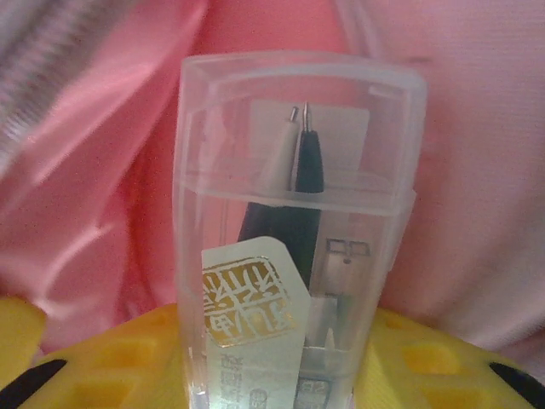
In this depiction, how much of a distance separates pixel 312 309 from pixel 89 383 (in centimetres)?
4.0

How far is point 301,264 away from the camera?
0.063 metres

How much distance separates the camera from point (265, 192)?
0.206ft

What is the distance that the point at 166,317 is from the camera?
7.4 centimetres

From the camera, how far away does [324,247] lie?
0.064 metres

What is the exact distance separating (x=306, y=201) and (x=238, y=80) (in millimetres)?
27

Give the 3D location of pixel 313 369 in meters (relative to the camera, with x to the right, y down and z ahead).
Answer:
(0.009, 0.034, 0.068)

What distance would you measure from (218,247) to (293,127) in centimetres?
2.7

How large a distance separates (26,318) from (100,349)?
51mm

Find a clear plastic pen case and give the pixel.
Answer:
[294, 214]

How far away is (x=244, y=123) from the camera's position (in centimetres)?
6.4

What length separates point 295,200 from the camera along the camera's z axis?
0.063 meters

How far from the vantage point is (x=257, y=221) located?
62 millimetres

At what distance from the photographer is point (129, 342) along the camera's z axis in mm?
68

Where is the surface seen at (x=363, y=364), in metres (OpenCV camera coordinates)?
(0.018, 0.031, 0.065)
